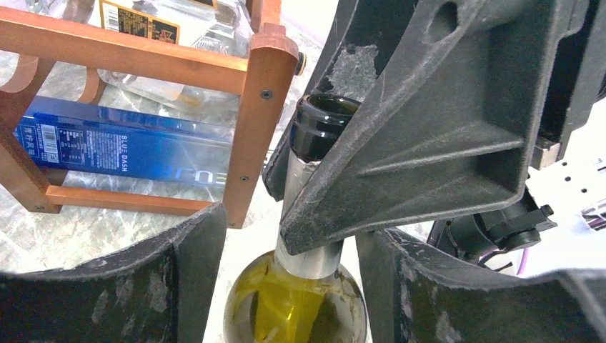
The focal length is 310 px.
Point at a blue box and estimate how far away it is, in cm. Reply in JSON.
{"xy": [122, 143], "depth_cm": 32.0}
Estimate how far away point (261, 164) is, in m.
0.279
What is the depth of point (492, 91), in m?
0.090
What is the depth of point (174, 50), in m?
0.182
